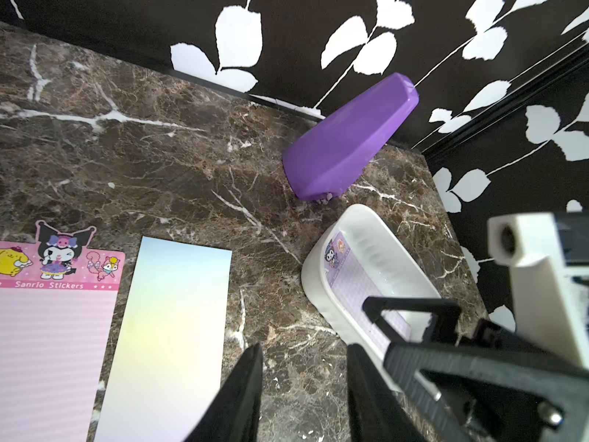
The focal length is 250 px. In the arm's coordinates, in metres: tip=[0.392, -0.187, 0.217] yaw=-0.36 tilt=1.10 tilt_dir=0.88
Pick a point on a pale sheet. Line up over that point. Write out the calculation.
Pale sheet: pixel (171, 325)
Spot straight below the gripper: (186, 364)
Gap right in the picture ~ -0.021 m
Gap up in the picture ~ 0.031 m
Picture right, in the arm's axes = (cos(yaw), sin(yaw)) = (cos(-0.36), sin(-0.36)) = (0.936, -0.352)
Picture up, in the arm's axes = (-sin(yaw), cos(yaw)) = (0.352, 0.936)
Move = gap right * picture right + gap up * picture up = -0.021 * (0.936, -0.352) + 0.031 * (0.352, 0.936) = (-0.009, 0.036) m
Goal = tip + move = (0.392, -0.187) + (-0.009, 0.036) = (0.383, -0.151) m
Distance to move = sqrt((-0.009)**2 + 0.036**2) = 0.037 m
Already lined up (within 0.02 m)? 0.037 >= 0.02, so no
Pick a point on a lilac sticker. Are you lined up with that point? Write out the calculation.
Lilac sticker: pixel (353, 275)
Spot straight below the gripper: (186, 364)
Gap right in the picture ~ 0.227 m
Gap up in the picture ~ 0.118 m
Picture right, in the arm's axes = (cos(yaw), sin(yaw)) = (cos(-0.36), sin(-0.36)) = (0.936, -0.352)
Picture up, in the arm's axes = (-sin(yaw), cos(yaw)) = (0.352, 0.936)
Move = gap right * picture right + gap up * picture up = 0.227 * (0.936, -0.352) + 0.118 * (0.352, 0.936) = (0.254, 0.031) m
Goal = tip + move = (0.392, -0.187) + (0.254, 0.031) = (0.646, -0.156) m
Distance to move = sqrt(0.254**2 + 0.031**2) = 0.256 m
Lined up (within 0.02 m)? 0.256 >= 0.02, so no
